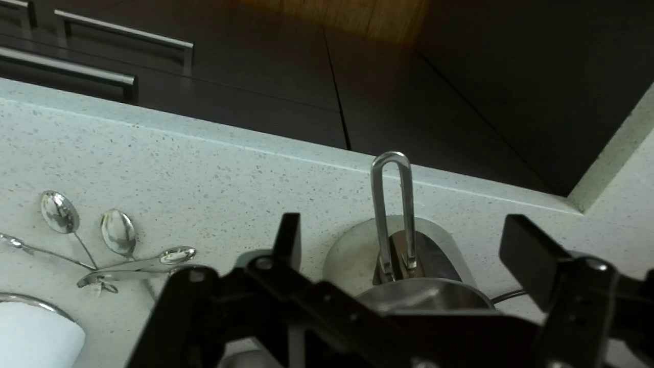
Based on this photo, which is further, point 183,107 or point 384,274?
point 183,107

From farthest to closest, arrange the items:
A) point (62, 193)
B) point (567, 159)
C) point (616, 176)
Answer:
point (567, 159) → point (616, 176) → point (62, 193)

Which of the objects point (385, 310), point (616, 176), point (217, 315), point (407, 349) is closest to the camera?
point (407, 349)

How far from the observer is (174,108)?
1.393 ft

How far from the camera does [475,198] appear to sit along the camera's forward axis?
0.403 meters

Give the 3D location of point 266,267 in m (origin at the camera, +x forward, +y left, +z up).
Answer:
(0.115, 0.019, -0.025)

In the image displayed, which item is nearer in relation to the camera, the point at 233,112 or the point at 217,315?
the point at 217,315

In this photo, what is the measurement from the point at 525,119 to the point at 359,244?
0.369 m

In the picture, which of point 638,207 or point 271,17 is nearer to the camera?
point 638,207

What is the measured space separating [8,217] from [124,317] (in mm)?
176

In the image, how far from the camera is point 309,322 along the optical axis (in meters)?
0.087

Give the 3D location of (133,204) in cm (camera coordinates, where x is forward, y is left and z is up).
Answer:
(37.8, 19.8, -1.9)

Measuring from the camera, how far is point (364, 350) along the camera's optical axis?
7.5 centimetres

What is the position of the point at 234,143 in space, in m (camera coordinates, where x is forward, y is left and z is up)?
(0.353, 0.089, 0.039)

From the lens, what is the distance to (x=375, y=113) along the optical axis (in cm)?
57.1

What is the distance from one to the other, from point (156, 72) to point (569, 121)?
543 mm

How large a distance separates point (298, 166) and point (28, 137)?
9.50 inches

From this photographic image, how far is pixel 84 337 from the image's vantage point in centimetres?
48.7

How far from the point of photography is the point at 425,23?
1.043 meters

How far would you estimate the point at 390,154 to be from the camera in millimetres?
235

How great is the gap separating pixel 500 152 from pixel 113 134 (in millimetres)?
506

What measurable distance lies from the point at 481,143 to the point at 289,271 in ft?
1.734

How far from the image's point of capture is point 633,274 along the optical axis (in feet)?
1.627
